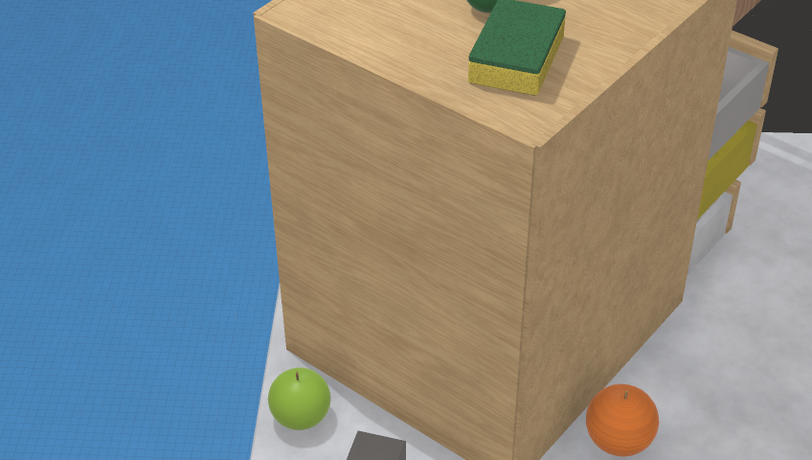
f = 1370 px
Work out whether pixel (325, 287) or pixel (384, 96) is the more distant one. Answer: pixel (325, 287)
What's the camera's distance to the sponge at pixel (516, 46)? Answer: 1.09 metres
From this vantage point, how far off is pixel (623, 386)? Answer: 1.34 metres
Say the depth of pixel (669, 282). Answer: 1.44 metres
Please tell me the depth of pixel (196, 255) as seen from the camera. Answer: 2.51 metres
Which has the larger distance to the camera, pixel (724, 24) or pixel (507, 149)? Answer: pixel (724, 24)
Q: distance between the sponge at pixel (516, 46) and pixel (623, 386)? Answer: 0.41 metres
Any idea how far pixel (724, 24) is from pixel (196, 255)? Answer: 1.45 metres
